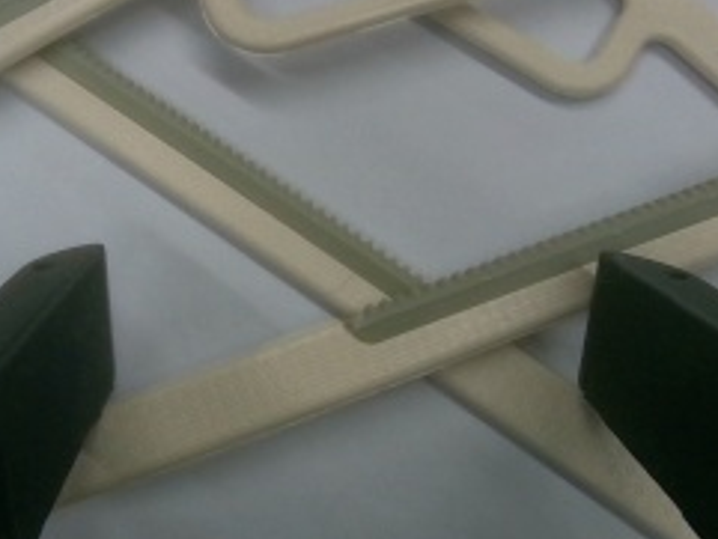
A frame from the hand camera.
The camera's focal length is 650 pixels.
Prompt: Estimate the distance from the camera to the spot at pixel (359,195). No need to be exact. Write numbers in words.
Response: Eleven centimetres.

Prompt: Estimate the distance from the camera to the spot at pixel (347,424). No need to be exact. Write numbers in words.
Response: Eleven centimetres.

Prompt: Estimate the distance from the camera to the spot at pixel (242,498). No need to be exact. Write numbers in words.
Response: Ten centimetres.

Prompt: Estimate the distance from the camera to the spot at pixel (531,477). No need to be exact. Write numbers in words.
Response: Eleven centimetres.

Prompt: Estimate the distance from the camera to the spot at pixel (144,28). No need to be exact. Write numbers in words.
Response: Twelve centimetres.

Prompt: Estimate the distance from the camera to the spot at pixel (72,102). No need to be exact. Write numbers in words.
Response: Eleven centimetres.

Prompt: Quick one: depth of the spot at pixel (406,25)? No need to be exact. Write numbers in words.
Response: Twelve centimetres.

Prompt: Give me the direct distance from the spot at pixel (72,102) to the spot at pixel (144,28). No need to be exact. Write numbers in words.
Response: Two centimetres.

